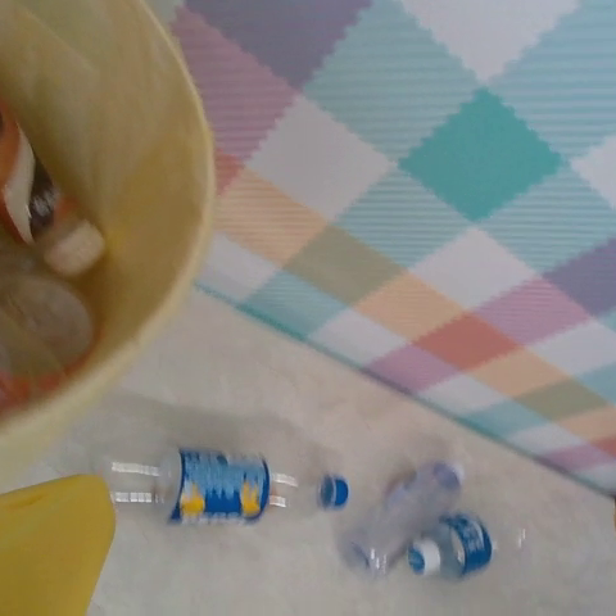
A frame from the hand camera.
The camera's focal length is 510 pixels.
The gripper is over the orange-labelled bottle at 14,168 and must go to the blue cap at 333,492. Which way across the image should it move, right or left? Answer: right
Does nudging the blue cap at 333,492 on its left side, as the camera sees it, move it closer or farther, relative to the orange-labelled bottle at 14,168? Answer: farther
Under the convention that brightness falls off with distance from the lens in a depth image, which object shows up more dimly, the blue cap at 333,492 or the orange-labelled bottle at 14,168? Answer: the blue cap
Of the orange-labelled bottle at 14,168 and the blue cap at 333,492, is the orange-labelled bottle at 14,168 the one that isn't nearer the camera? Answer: no
